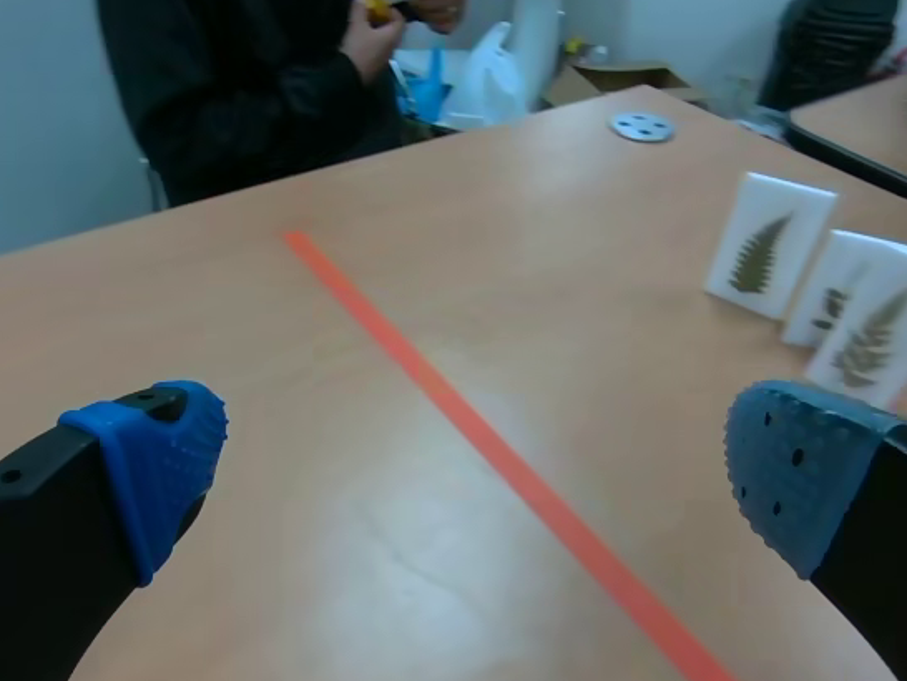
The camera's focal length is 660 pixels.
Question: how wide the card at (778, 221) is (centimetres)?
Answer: roughly 6.2cm

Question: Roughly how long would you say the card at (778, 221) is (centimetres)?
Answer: roughly 10.3cm

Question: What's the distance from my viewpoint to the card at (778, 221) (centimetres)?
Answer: roughly 49.0cm

